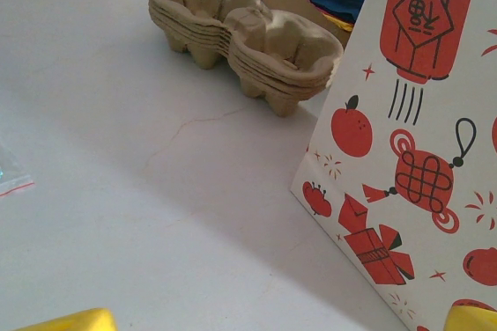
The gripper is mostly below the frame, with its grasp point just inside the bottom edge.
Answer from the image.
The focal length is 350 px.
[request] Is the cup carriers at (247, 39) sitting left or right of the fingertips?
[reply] Easy: left.
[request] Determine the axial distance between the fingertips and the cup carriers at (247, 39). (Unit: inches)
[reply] 12.4 inches forward.
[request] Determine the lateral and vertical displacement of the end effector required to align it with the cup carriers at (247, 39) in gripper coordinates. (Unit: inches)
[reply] It's 1.2 inches left and 2.5 inches up in the gripper's frame.
